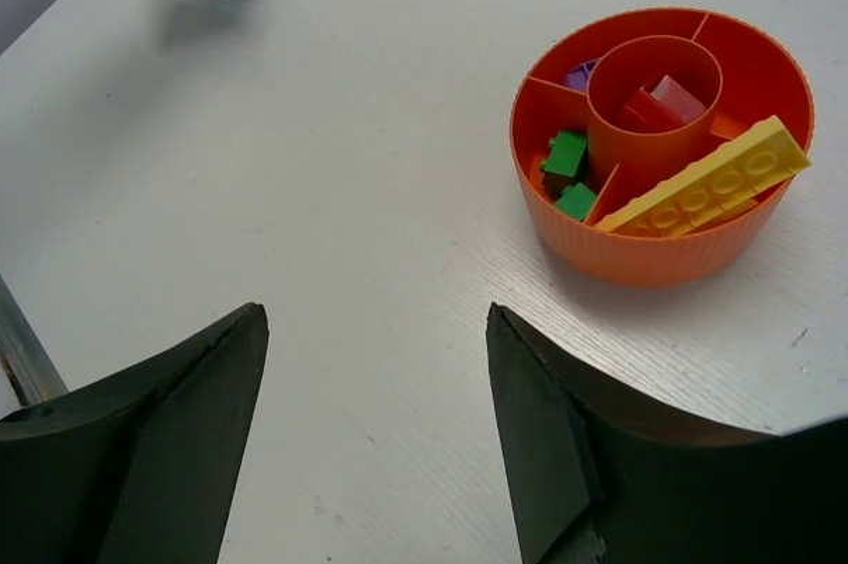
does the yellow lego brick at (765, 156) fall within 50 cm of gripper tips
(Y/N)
Y
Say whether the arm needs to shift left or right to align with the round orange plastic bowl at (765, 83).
Right
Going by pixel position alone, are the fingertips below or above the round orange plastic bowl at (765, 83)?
Below
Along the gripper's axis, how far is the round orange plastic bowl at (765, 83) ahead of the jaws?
About 0.185 m
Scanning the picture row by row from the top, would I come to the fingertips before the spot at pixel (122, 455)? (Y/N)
Y
